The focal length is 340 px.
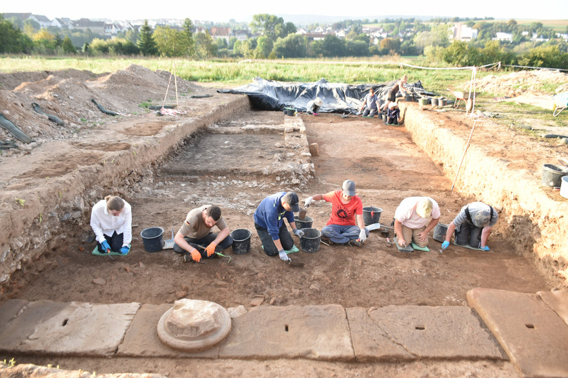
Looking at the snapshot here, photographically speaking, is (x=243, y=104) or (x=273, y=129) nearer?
(x=273, y=129)

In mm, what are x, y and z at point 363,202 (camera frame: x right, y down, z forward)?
(1541, 268, 6594)

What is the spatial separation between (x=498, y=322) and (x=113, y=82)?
1316 cm

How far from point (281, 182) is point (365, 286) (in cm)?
365

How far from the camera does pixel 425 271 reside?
4.31 meters

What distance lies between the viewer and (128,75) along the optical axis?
13242mm

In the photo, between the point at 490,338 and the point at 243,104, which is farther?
the point at 243,104

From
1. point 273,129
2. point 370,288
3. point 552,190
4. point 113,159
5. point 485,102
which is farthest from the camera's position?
point 485,102

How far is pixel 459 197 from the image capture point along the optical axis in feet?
22.8

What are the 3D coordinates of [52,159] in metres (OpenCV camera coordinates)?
(-3.95, -0.51, 5.82)

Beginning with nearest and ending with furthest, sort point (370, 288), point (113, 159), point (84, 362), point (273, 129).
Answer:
point (84, 362), point (370, 288), point (113, 159), point (273, 129)

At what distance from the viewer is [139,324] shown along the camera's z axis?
10.6ft

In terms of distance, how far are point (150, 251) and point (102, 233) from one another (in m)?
0.63

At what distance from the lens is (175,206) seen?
5.97m

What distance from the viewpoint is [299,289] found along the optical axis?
3906 millimetres

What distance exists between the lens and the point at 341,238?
4.91 metres

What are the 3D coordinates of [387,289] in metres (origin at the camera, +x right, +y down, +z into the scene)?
(1.20, 1.16, 3.96)

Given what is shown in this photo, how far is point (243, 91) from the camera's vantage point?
1567 cm

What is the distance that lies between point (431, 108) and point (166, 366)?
39.8ft

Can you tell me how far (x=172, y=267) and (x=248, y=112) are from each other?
12070 millimetres

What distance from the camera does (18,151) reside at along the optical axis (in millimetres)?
6043

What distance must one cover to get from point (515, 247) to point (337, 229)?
99.9 inches

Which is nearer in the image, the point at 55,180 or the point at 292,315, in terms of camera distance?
the point at 292,315
